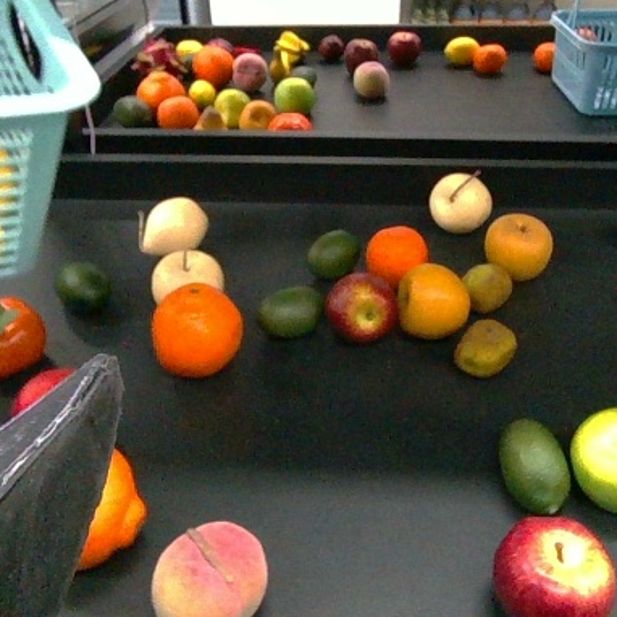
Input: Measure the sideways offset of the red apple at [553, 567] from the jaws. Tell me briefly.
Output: Maybe 5.6 in to the right.
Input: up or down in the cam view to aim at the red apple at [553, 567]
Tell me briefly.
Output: Looks like down.
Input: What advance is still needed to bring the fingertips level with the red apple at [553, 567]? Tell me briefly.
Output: 7.8 in more.
